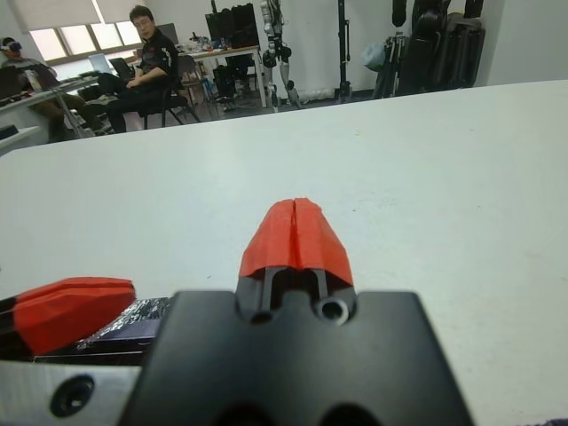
1. Any idea how far the spot at 27,82 is from the spot at 177,276? In centimeters, please. Round it. Just the number.
324
2. What is the distance between the camera and the spot at 177,276? In centimeters, please. Round it. Just the number.
23
3. Of the spot at 455,113 and the spot at 27,82, which one is farther from the camera?
spot at 27,82
4. Of the spot at 472,304 and the spot at 480,44, which sits deeper in the scene?
spot at 480,44
5. Of the spot at 250,161 and the spot at 198,23, which lies nearer to the camera?
spot at 250,161
